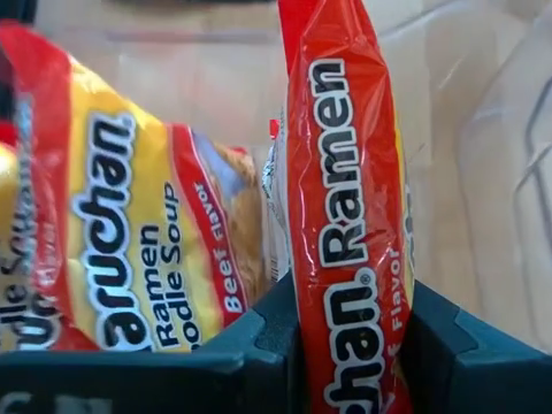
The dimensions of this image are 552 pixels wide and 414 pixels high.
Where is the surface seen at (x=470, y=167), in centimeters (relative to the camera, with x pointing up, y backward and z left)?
(2.4, -21.7, -11.8)

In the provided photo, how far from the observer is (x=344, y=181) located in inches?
2.80

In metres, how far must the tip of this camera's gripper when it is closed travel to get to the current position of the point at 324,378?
0.04

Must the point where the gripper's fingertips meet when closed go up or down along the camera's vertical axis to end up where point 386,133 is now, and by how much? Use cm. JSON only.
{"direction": "up", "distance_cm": 3.5}

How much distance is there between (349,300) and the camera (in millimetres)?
67

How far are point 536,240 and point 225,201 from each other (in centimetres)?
18.0

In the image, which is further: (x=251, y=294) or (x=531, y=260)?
(x=531, y=260)

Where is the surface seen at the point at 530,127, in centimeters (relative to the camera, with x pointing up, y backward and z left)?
(5.1, -22.2, -16.1)

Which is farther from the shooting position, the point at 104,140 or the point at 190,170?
the point at 190,170

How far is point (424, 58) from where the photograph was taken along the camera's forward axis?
0.24m

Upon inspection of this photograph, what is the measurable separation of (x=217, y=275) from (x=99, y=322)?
0.157 feet

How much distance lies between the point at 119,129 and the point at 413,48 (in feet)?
0.65

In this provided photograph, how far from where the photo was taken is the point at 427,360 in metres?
0.07

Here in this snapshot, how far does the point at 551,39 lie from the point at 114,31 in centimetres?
28.9

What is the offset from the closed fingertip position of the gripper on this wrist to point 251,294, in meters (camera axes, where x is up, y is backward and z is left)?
(-0.017, -0.050, 0.029)

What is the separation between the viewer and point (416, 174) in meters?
0.22

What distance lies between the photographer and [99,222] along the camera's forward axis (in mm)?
110

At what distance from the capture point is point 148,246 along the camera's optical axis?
121mm

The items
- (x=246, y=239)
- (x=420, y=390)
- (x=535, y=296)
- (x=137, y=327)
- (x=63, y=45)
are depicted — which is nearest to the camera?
(x=420, y=390)

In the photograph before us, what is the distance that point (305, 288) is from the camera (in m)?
0.07

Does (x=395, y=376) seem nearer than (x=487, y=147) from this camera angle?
Yes

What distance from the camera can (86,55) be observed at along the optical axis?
240 millimetres

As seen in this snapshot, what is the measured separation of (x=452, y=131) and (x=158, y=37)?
19.4 centimetres

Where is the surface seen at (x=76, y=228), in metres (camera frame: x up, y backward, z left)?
(-0.006, -0.105, 0.054)

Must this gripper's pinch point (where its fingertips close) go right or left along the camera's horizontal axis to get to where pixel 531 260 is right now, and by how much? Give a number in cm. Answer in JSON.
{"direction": "right", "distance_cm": 12.8}

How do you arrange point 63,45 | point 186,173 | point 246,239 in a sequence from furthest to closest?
point 63,45 > point 246,239 > point 186,173

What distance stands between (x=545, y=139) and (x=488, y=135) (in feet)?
0.12
